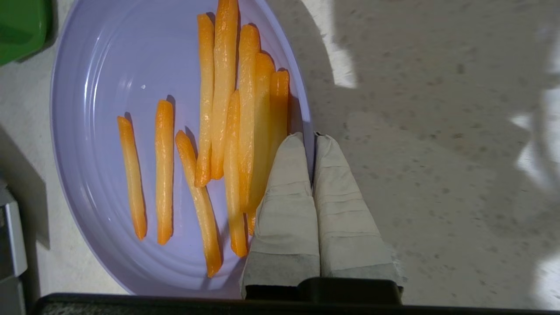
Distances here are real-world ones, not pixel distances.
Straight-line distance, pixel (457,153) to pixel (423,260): 0.062 metres.
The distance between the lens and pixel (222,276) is 0.173 metres.
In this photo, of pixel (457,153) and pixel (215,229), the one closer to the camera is pixel (457,153).
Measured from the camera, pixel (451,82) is 0.130 metres away.
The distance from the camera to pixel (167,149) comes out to 0.178 metres.
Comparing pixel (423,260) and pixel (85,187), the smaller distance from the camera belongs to pixel (423,260).
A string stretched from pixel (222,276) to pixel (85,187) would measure 0.125 metres.
